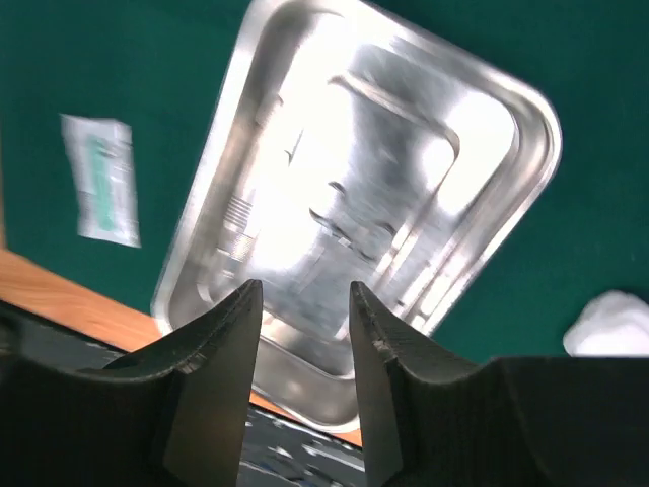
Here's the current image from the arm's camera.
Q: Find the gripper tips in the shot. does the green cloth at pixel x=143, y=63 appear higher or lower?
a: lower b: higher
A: b
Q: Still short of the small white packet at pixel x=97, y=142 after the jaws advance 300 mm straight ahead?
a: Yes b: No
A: b
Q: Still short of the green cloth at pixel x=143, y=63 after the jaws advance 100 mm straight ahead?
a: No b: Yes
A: b
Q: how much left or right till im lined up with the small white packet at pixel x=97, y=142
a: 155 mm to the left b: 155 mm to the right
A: a
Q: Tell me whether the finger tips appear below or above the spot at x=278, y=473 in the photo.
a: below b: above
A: b
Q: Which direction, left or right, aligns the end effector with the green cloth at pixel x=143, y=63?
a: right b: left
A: b
